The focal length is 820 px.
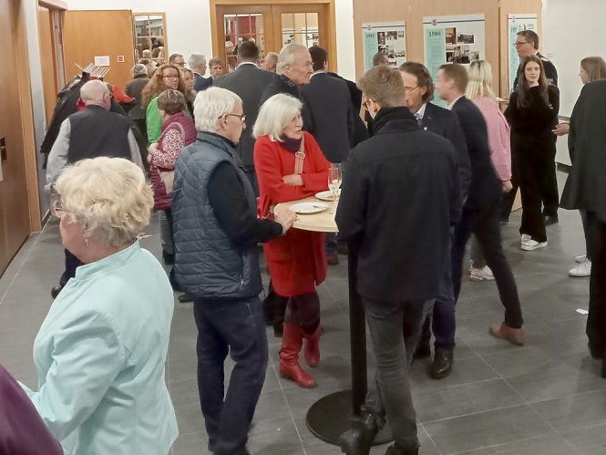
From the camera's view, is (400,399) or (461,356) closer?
(400,399)

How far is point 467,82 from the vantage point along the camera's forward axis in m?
4.45

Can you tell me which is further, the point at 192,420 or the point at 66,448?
the point at 192,420

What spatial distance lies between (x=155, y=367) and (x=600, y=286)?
2827 millimetres

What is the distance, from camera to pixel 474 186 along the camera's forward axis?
4242 millimetres

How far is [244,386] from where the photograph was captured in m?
3.09

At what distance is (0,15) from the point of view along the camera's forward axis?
273 inches

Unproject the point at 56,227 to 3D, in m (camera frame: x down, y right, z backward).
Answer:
(0.00, -2.40, -8.00)

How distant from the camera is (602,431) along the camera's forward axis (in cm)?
344

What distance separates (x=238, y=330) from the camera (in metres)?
3.06

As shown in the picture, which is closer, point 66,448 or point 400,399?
point 66,448

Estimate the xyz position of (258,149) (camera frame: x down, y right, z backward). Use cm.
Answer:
(-37, -21, -389)

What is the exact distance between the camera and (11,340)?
192 inches

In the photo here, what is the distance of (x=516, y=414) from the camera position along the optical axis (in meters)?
3.64

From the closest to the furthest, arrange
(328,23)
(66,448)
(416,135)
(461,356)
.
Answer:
1. (66,448)
2. (416,135)
3. (461,356)
4. (328,23)

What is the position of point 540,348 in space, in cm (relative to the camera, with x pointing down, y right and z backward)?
(66, 129, -440)

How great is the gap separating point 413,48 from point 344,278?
11.2 ft

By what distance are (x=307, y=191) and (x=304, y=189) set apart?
0.06ft

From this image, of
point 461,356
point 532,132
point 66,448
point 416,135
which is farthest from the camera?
point 532,132

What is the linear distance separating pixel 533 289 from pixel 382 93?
9.53 ft

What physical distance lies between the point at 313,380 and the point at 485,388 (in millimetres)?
837

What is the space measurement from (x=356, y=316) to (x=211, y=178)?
91 cm

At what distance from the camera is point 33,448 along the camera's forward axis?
133 centimetres
